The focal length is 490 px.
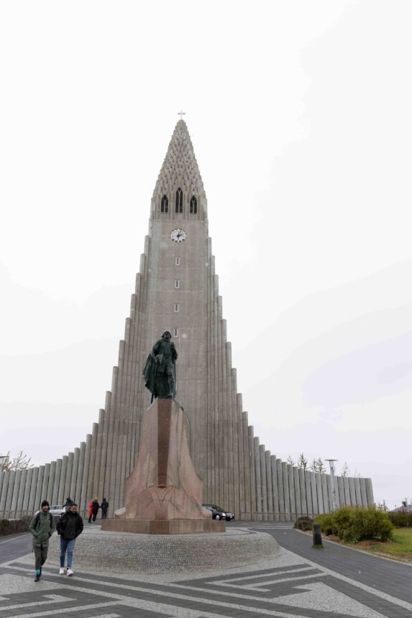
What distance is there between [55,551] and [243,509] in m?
29.6

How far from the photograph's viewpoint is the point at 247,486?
39.2m

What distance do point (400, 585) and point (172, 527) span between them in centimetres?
521

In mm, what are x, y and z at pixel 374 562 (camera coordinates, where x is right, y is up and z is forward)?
(4342, -6529, 12880)

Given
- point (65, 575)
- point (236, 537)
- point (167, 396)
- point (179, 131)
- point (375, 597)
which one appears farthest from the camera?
point (179, 131)

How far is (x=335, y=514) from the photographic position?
65.9 ft

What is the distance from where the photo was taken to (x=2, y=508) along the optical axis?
41344 millimetres

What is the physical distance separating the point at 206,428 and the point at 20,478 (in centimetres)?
1643

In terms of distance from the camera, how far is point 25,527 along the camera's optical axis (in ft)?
86.7

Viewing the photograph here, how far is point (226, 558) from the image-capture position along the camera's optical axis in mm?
10823

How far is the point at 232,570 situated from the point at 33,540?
4.25 metres

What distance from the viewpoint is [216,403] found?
41038 mm

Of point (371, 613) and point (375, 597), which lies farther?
point (375, 597)

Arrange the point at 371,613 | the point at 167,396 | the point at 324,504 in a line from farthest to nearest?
the point at 324,504
the point at 167,396
the point at 371,613

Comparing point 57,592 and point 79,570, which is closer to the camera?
point 57,592

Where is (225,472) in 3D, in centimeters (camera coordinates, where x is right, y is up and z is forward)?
(151, -1289, 3912)

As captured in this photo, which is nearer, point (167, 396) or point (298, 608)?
point (298, 608)

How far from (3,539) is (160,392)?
39.9 feet

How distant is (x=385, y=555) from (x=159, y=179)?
138 ft

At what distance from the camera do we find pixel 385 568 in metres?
11.8

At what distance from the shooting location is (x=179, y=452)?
46.9ft

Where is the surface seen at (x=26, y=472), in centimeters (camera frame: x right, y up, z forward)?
(-1515, -1377, 4131)

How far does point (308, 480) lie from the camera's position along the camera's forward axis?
136 ft
